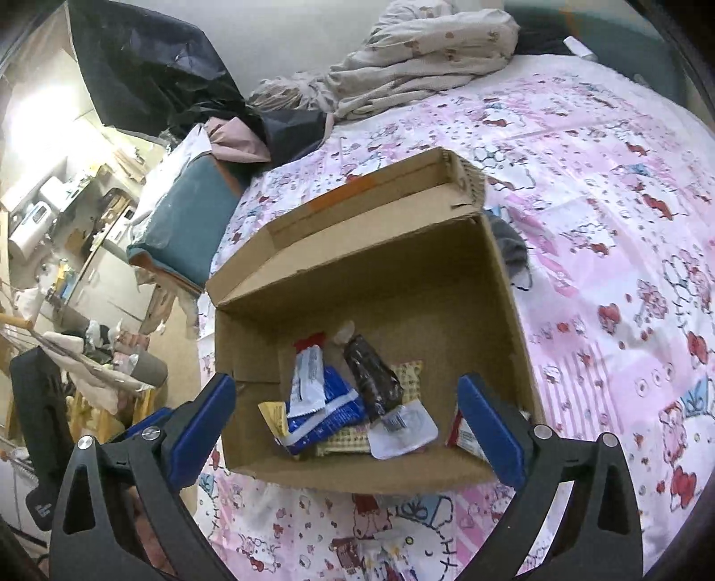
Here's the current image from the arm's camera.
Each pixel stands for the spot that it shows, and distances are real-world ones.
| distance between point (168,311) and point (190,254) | 1766 millimetres |
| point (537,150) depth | 326 millimetres |
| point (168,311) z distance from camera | 1934 millimetres |
